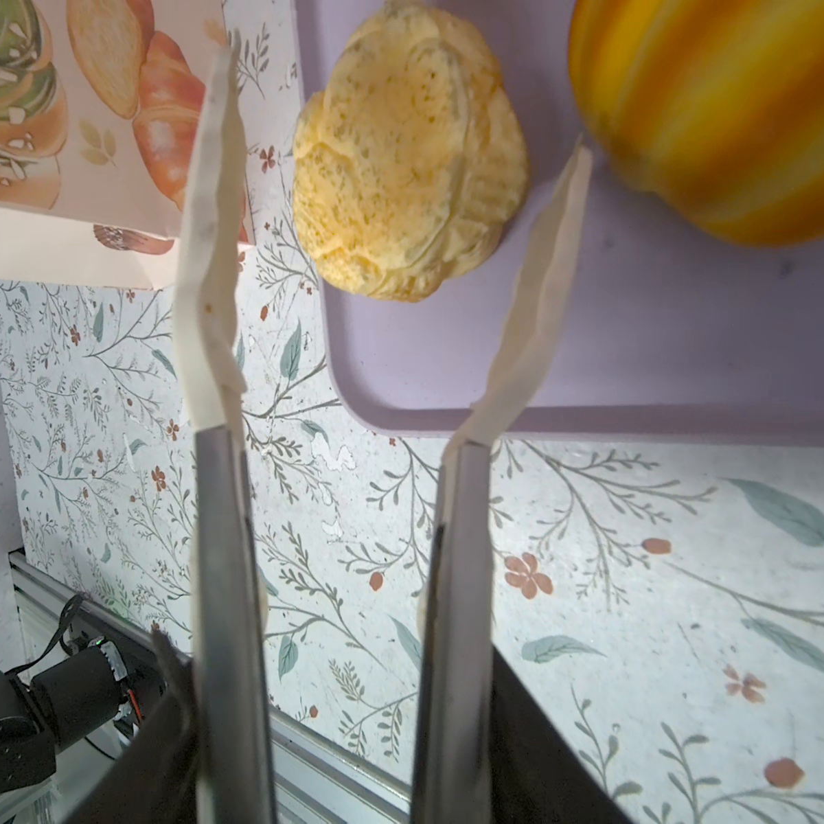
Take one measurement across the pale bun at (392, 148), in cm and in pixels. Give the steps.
Real size ~ 8.1 cm
Edges: (312, 96), (508, 224)
Size in pixels = sqrt((508 - 312)**2 + (224 - 96)**2) = 234 px
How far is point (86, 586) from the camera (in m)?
0.474
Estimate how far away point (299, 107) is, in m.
0.228
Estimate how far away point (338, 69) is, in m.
0.154
